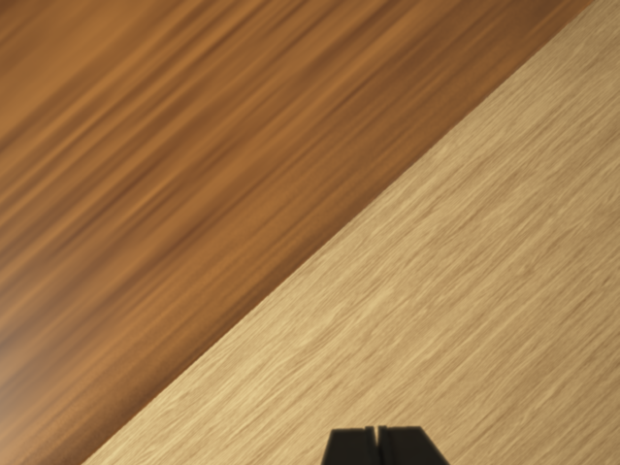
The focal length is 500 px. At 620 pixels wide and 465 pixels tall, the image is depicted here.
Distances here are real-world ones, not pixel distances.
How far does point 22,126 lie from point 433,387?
119.1 cm

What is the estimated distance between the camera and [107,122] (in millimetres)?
191

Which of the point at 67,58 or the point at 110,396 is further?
the point at 110,396

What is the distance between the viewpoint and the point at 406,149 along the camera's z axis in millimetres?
221

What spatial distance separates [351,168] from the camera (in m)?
0.217

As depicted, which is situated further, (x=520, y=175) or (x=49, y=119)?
(x=520, y=175)

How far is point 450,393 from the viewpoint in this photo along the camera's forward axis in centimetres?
123.9

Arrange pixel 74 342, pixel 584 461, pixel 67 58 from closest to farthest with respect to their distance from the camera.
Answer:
pixel 67 58 < pixel 74 342 < pixel 584 461

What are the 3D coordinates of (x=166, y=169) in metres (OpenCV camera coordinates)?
(-0.057, -0.025, 0.200)

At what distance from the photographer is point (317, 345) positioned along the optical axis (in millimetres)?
1129

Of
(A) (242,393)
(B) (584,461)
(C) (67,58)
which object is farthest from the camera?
(B) (584,461)

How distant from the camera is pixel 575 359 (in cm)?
130.9

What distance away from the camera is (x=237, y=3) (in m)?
0.194

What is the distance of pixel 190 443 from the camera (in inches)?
43.45

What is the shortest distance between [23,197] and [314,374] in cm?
101.6

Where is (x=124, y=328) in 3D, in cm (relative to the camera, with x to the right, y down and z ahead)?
(-7.7, 4.0, 20.8)

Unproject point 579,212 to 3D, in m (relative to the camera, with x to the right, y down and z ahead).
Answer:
(0.658, -0.050, 1.221)

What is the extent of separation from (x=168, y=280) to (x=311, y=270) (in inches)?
34.88

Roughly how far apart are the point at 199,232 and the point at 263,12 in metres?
0.091

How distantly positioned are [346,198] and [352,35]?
0.068m

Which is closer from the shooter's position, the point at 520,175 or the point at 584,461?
the point at 520,175

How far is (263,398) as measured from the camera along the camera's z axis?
1123 mm

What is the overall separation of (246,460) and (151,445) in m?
0.216
